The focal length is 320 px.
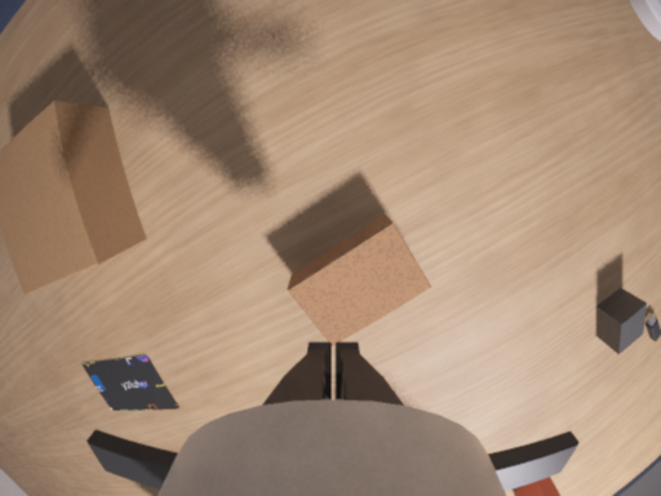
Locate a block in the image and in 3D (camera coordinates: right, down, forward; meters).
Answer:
(620, 319), at (0.214, 0.053, 0.158)

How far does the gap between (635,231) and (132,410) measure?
449mm

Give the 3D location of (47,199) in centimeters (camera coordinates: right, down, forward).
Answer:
(-14.4, -2.5, 11.3)

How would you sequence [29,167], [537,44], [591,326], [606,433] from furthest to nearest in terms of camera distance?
[606,433] > [591,326] > [537,44] > [29,167]

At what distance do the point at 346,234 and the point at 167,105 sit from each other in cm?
12.6

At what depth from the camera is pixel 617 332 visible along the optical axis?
0.16 meters

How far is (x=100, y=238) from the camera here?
0.13m

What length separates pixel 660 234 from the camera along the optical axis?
0.17m

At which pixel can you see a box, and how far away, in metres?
(358,280), 0.153 metres

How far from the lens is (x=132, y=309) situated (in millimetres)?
184

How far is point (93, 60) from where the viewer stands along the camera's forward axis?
0.14 metres

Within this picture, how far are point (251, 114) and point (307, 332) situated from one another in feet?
0.43

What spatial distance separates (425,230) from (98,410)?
0.33 meters

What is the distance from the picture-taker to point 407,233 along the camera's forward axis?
0.17 m

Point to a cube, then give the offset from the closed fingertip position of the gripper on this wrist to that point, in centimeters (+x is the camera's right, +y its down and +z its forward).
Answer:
[538, 488], offset (24.2, 23.8, 11.4)

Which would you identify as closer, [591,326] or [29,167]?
[29,167]

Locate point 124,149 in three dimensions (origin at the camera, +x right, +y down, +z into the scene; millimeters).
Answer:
(-124, -59, 155)

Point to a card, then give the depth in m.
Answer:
(131, 384), 0.203 m

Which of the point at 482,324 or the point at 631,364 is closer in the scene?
the point at 482,324

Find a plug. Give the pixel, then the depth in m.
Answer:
[652,327], 0.184 m

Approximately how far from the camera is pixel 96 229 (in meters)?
0.13

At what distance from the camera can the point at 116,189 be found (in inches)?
5.84
